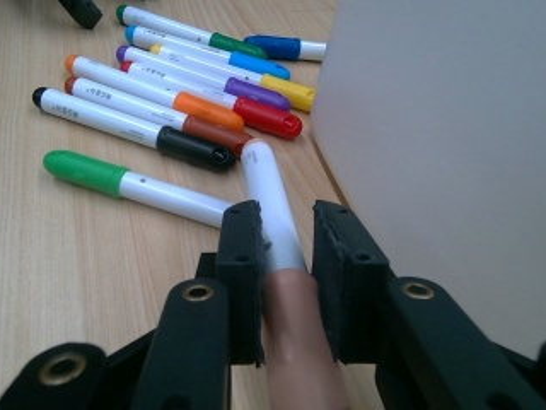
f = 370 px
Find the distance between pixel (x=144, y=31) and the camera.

The estimated depth of pixel (x=144, y=31) from the camera is 28.2 cm.

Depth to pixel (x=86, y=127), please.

From where the picture was taken, pixel (x=86, y=127) is about 23.1 cm away.

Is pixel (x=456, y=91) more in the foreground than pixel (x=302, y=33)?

Yes.

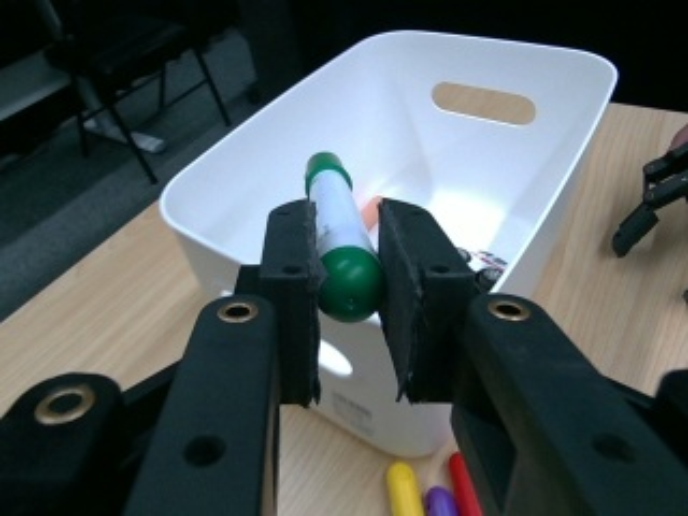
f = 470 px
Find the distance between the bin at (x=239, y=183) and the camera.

The estimated depth of the bin at (x=239, y=183) from the camera is 29.8 cm.

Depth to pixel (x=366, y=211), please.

From where the picture was taken, pixel (x=366, y=211) is about 42.2 cm away.

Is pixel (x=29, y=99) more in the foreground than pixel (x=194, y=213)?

No.

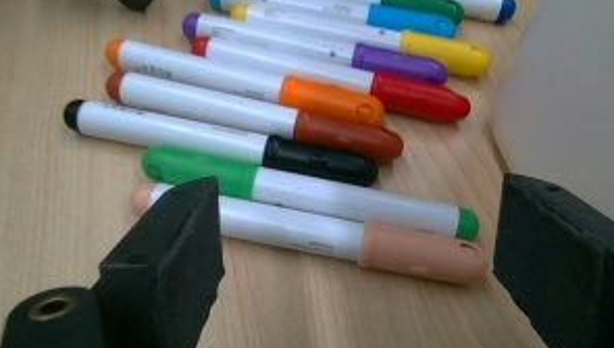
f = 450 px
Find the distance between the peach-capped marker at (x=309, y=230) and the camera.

The estimated depth of the peach-capped marker at (x=309, y=230) from the camera is 16.6 cm.

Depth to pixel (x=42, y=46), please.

From where the picture was taken, pixel (x=42, y=46) is about 23.3 cm away.

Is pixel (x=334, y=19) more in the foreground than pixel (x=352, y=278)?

No.

